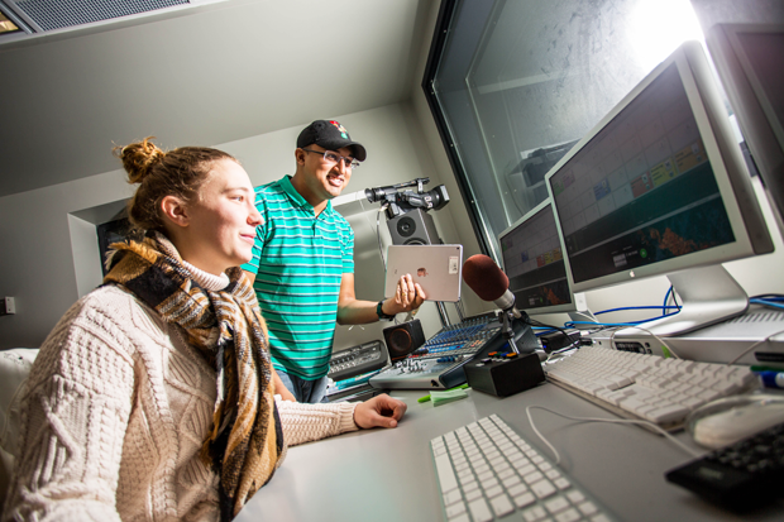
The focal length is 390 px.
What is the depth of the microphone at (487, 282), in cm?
106.8
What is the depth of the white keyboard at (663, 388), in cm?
53.8
